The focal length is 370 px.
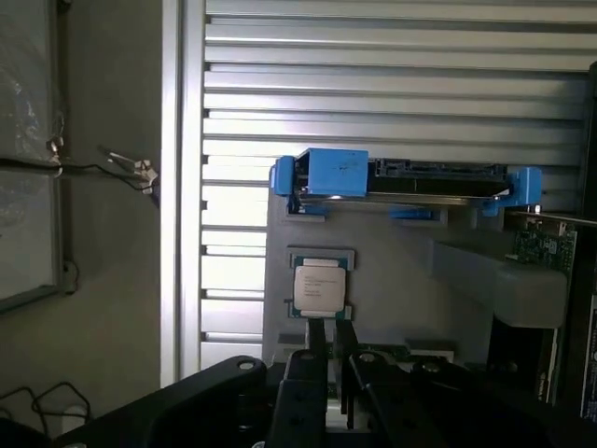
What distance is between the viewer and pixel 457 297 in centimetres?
31.5

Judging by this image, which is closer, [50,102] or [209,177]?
[209,177]

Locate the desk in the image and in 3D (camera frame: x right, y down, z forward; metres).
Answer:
(373, 56), at (0.065, -0.147, 0.313)

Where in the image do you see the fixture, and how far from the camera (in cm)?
(391,271), 31.7 cm

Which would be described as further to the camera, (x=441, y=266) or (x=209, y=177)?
(x=209, y=177)

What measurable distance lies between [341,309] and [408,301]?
60 mm

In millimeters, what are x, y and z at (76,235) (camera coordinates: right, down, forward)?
(-708, 23, 1168)

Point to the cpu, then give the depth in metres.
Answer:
(320, 285), 0.306 metres

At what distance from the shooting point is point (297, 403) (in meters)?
0.081

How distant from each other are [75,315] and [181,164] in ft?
3.658

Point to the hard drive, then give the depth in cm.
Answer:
(410,179), 16.6 cm

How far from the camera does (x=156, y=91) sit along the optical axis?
1106mm

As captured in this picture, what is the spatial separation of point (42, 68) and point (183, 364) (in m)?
1.078

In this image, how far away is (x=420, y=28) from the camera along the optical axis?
31.1 centimetres

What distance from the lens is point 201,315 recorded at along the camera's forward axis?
33.2 centimetres

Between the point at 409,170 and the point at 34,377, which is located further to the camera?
the point at 34,377

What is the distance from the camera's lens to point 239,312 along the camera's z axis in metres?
0.330

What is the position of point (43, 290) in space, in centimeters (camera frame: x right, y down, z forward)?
(-73.2, 17.9, 104.5)

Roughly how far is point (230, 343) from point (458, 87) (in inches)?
11.86

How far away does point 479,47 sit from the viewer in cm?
30.9

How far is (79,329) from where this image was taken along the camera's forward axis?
119.1cm
